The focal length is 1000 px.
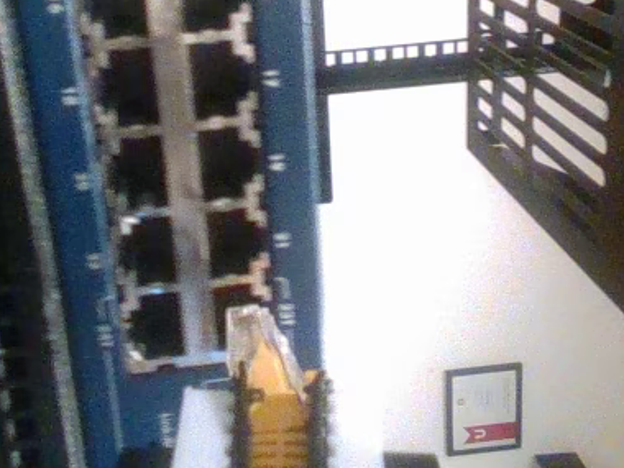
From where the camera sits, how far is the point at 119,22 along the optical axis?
153mm

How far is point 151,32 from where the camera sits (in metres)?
0.152

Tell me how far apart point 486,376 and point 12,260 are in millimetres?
3841

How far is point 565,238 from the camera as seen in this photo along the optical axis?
49.5 centimetres

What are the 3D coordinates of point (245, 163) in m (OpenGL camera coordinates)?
(-0.011, 0.012, -0.166)

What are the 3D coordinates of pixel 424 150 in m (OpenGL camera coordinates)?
(0.364, 0.271, -3.230)

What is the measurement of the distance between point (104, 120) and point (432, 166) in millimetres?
3146

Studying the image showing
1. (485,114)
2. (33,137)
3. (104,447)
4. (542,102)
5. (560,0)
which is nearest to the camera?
(33,137)

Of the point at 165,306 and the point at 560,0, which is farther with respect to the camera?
the point at 560,0

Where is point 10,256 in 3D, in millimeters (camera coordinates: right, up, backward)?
(-46, -3, -151)

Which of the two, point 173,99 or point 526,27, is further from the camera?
point 526,27

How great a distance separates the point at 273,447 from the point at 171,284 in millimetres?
49

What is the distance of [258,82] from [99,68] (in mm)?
25

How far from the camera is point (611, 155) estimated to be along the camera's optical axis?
1.394ft

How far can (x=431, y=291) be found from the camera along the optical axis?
11.856 ft

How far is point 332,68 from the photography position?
35.67 inches

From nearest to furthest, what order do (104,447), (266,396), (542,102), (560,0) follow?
(266,396) < (104,447) < (560,0) < (542,102)

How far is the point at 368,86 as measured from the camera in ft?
3.035

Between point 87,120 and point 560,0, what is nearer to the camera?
point 87,120

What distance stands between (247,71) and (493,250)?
350.3 centimetres

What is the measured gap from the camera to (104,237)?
16.4 centimetres

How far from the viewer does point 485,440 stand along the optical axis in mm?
3996

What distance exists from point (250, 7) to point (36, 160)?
41mm
